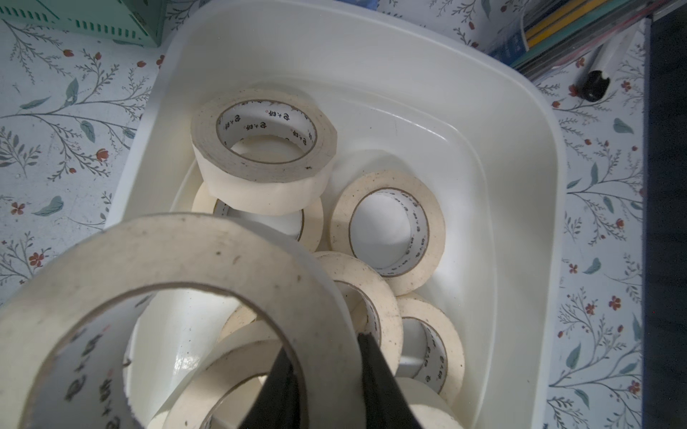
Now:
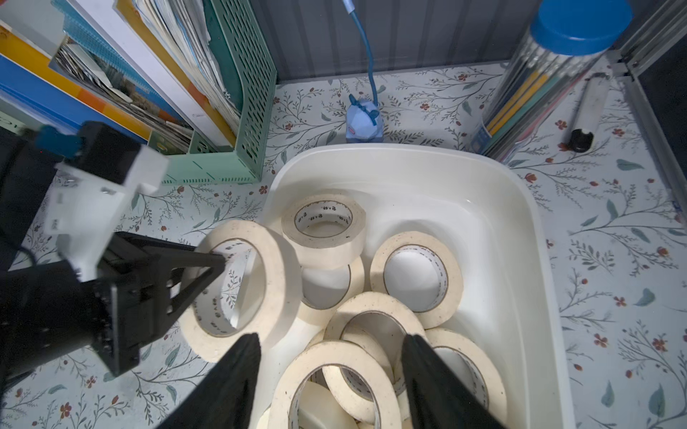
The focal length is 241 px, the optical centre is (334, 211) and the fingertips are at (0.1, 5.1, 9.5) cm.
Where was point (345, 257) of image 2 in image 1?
[300, 199]
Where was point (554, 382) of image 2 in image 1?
[534, 369]
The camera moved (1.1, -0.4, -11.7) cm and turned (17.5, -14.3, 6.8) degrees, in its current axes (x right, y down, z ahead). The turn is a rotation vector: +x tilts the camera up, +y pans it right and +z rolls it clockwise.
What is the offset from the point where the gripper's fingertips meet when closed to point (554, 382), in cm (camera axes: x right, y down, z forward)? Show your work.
In image 1: (534, 369)
Lens distortion: small
With the camera's turn undone = (534, 369) rotated by (-17.5, 14.3, -6.8) degrees = (836, 562)
Parallax in x = 836 - 554 = 282 px
Pixels from centre = 836 - 334 = 502 px
Depth = (focal length * move right - pixels from centre * move ahead) / parallax = (241 * 1.1 - 502 * (-11.7)) / 282 = (265.1 - (-5873.4)) / 282 = 6138.5 / 282 = 21.8 cm
Right of the camera: about 20.0 cm
Down from the camera: about 14.5 cm
Offset = (right, down, depth) - fingertips = (20.0, 14.5, 21.8) - (0.1, 5.1, 9.5) = (19.9, 9.4, 12.3) cm
Between the fingers? no
